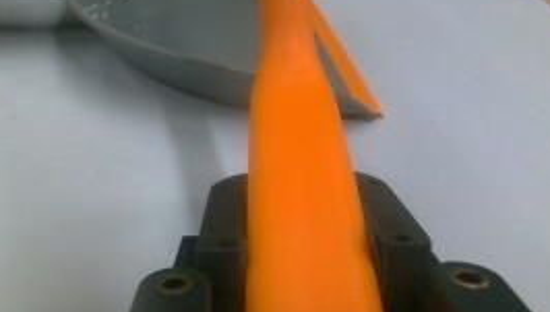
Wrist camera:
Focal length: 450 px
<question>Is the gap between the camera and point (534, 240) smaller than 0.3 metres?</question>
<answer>yes</answer>
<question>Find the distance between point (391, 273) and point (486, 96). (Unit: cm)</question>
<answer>20.9 centimetres</answer>
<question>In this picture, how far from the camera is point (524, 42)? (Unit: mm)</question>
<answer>310 millimetres</answer>
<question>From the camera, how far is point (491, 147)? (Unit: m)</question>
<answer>0.220 metres</answer>
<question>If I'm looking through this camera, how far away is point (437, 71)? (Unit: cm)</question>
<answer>26.7 centimetres</answer>
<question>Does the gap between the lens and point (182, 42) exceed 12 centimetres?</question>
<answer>yes</answer>
